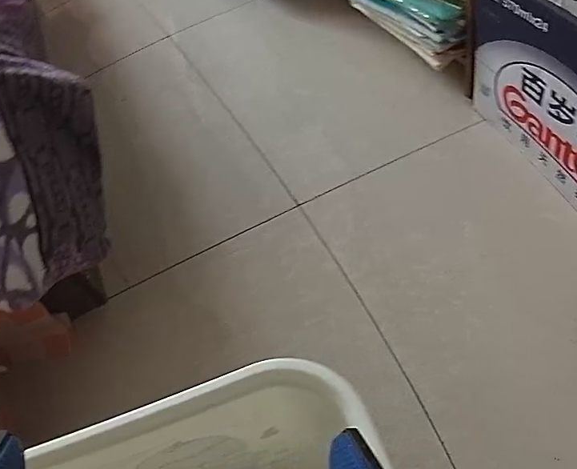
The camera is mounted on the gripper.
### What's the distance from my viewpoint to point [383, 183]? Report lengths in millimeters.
approximately 648 mm

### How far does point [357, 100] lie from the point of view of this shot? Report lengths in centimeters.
approximately 75.6 cm

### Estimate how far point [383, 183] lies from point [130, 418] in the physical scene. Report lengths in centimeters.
approximately 49.4 cm

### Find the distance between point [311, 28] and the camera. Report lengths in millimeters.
approximately 912 mm

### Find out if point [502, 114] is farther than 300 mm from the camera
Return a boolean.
true

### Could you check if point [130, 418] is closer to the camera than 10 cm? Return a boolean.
false

